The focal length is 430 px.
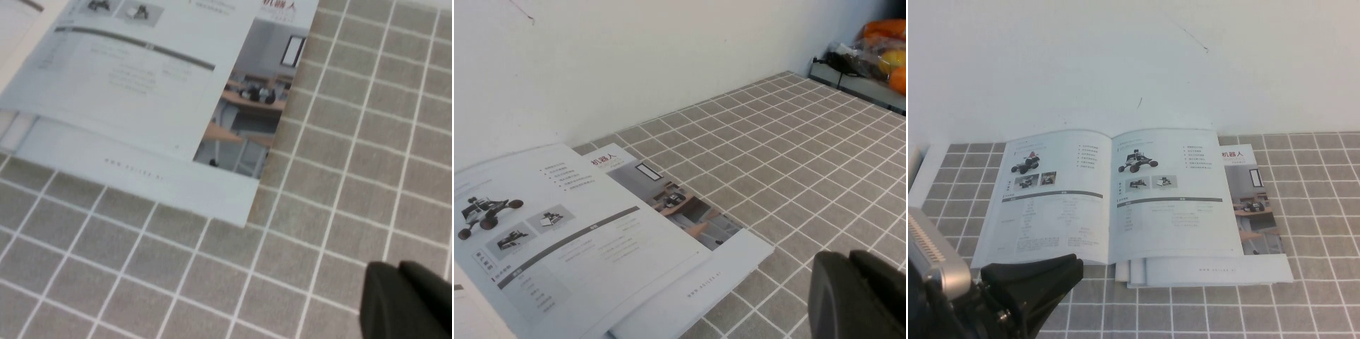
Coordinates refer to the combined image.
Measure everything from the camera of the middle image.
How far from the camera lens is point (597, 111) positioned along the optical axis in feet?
2.086

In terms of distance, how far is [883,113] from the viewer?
2.933 feet

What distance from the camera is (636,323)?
0.387m

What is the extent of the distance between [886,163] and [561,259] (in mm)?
559

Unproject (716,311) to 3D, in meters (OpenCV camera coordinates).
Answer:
(0.039, 0.136, 0.426)

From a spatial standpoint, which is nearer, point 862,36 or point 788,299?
point 788,299

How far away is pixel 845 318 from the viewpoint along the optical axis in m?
0.079

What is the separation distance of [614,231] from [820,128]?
49.0 cm

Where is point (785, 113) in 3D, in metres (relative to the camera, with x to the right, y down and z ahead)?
(0.212, -0.121, 0.835)

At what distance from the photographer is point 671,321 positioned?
1.304ft

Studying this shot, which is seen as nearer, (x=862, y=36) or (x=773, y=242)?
(x=773, y=242)

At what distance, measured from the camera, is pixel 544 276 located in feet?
1.357

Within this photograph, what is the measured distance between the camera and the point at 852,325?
0.076m

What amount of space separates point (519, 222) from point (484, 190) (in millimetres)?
71

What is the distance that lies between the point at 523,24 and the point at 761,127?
444 millimetres

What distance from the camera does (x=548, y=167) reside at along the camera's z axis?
55.7cm

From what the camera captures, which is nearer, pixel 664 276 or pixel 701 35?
pixel 664 276
